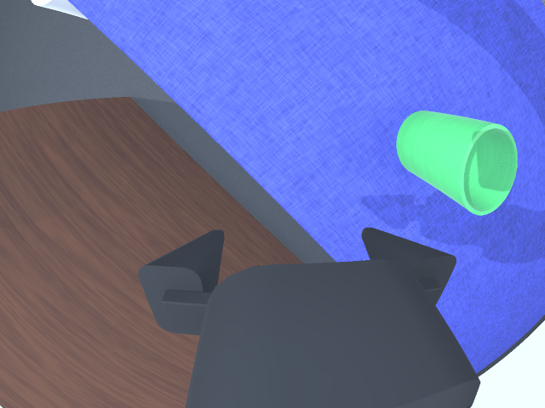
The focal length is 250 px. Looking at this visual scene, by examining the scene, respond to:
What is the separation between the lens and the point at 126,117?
30.64 inches

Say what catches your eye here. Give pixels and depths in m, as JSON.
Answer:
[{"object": "mug", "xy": [448, 151], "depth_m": 0.138}]

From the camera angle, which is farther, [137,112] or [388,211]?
[137,112]

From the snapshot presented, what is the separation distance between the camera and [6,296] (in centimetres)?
18.6

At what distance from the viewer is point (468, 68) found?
17.8cm

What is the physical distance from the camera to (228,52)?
0.602ft

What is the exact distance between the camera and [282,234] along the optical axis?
3.834 ft

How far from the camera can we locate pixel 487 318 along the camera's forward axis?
33.8 centimetres

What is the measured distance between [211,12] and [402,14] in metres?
0.175

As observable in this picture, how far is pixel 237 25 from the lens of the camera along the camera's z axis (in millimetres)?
174

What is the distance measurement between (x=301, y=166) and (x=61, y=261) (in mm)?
412

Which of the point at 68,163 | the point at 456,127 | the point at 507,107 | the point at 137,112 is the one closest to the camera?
the point at 456,127

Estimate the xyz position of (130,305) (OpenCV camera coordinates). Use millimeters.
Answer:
(-255, 186, 375)

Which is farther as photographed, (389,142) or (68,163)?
(68,163)

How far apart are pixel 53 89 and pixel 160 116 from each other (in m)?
0.716

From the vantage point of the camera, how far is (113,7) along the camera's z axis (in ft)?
0.510

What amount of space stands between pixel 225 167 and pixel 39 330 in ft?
2.980

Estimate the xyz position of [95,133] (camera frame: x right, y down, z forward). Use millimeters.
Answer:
(-514, -207, 580)
